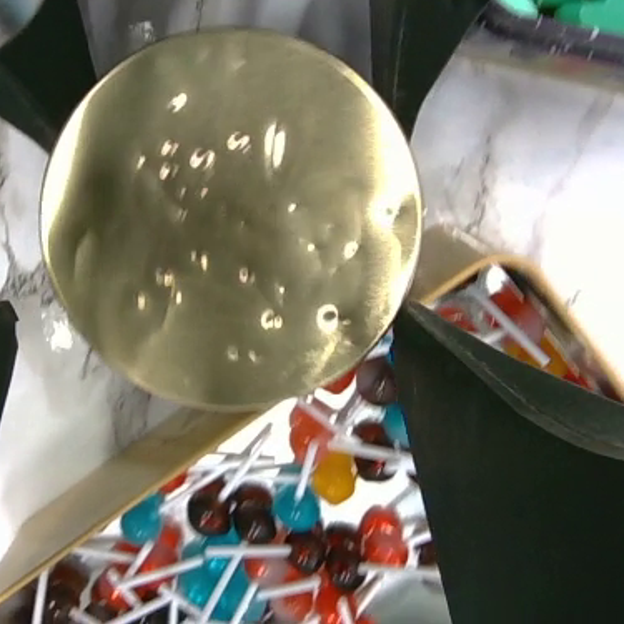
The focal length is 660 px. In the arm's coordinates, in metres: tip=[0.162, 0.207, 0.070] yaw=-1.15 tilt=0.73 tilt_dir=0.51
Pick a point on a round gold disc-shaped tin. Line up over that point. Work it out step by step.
Round gold disc-shaped tin: at (230, 198)
Where the gripper would land: (199, 317)
Error right in the image ~ 0.008 m
Error up in the image ~ 0.028 m
Image right, in the arm's axes = (cos(yaw), sin(yaw)) = (cos(-1.15), sin(-1.15)) = (0.408, -0.913)
Image up, in the arm's axes = (-sin(yaw), cos(yaw)) = (0.913, 0.408)
Move = error right * image right + error up * image up = 0.008 * (0.408, -0.913) + 0.028 * (0.913, 0.408) = (0.029, 0.004) m
Goal = tip + move = (0.162, 0.207) + (0.029, 0.004) = (0.191, 0.211) m
Length of the move = sqrt(0.029**2 + 0.004**2) = 0.029 m
Lined up already (within 0.02 m)? 0.029 >= 0.02, so no
